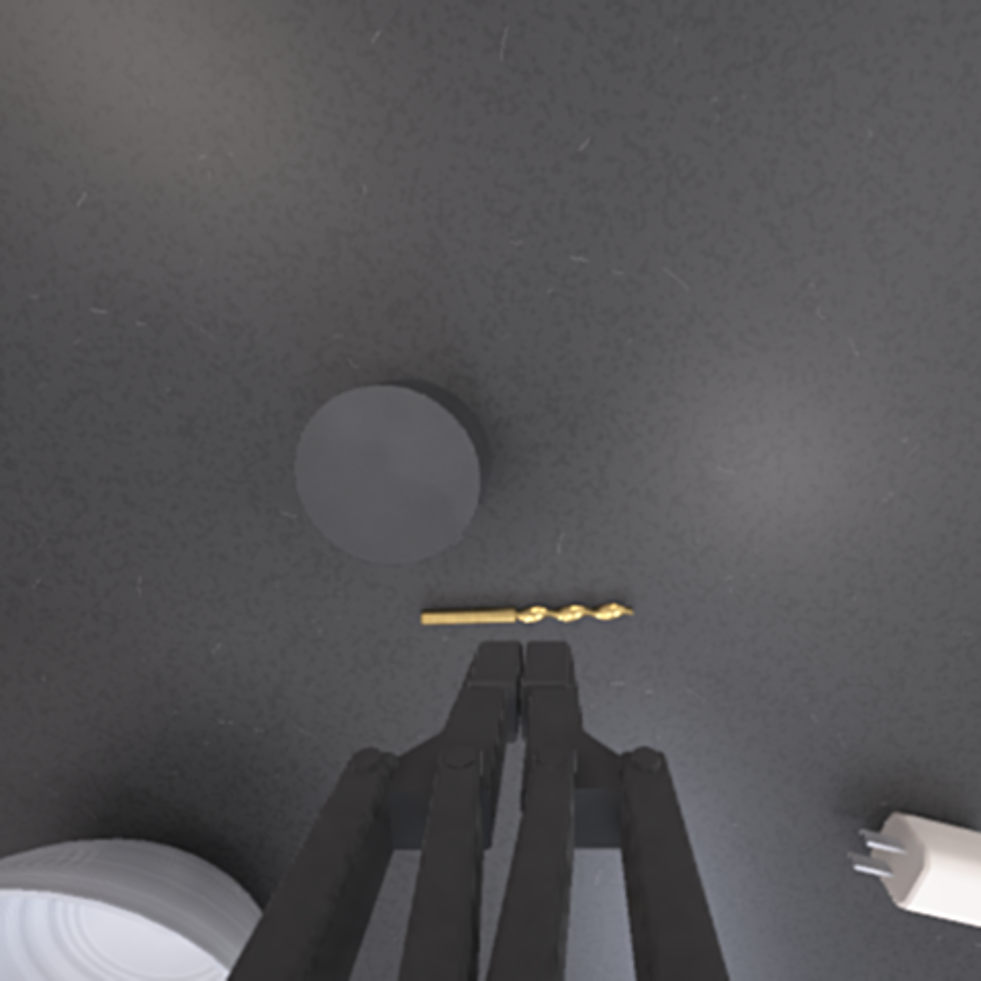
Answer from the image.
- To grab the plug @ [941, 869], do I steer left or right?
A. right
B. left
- A
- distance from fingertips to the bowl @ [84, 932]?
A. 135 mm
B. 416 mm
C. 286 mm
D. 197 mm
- C
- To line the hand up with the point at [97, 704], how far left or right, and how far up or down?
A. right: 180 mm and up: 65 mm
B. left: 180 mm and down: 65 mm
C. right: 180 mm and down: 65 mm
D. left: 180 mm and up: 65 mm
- B
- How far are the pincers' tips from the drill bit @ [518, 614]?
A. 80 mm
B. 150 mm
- A
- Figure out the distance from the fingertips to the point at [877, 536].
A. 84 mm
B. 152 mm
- B
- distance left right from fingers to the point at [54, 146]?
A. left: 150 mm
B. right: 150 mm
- A
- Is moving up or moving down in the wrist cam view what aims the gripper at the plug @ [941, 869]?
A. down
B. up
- A
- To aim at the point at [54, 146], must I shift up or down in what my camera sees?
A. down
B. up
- B
